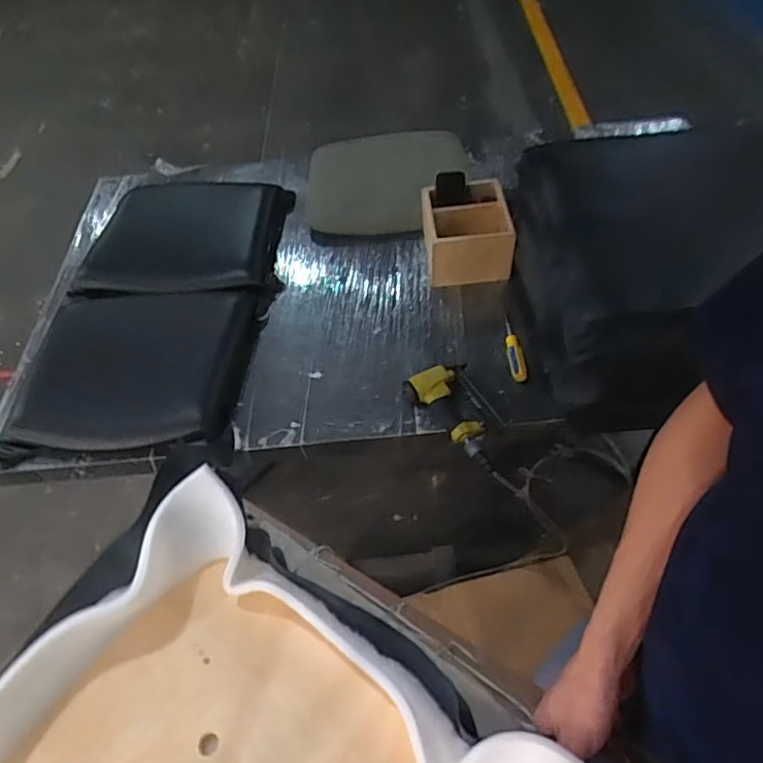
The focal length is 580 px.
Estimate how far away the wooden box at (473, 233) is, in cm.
145.1
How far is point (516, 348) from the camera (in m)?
1.27
